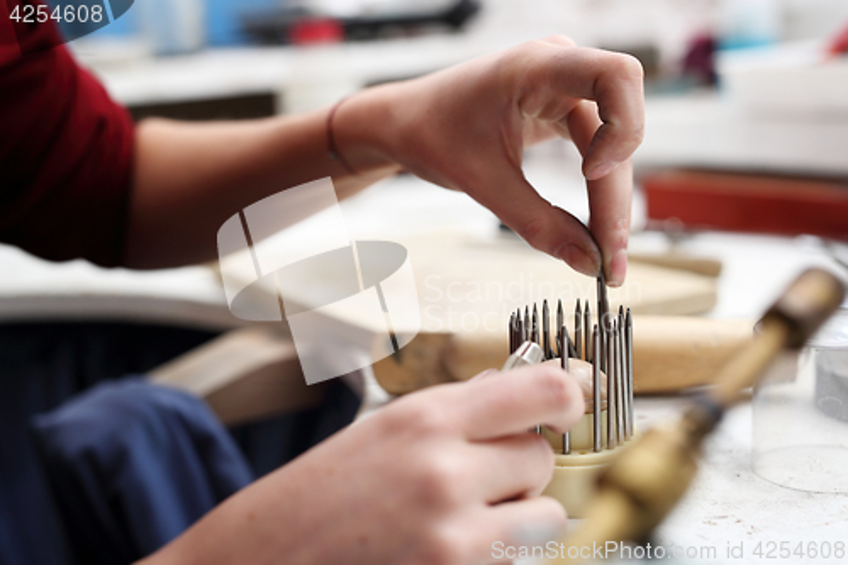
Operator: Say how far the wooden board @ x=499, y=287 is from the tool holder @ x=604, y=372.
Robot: 4.9in
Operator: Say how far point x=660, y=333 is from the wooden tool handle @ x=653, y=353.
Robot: 0.5in
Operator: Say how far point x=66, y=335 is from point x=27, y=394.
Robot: 1.8in
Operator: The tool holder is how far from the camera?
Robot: 16.8in
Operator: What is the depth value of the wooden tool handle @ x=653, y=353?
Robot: 19.6in
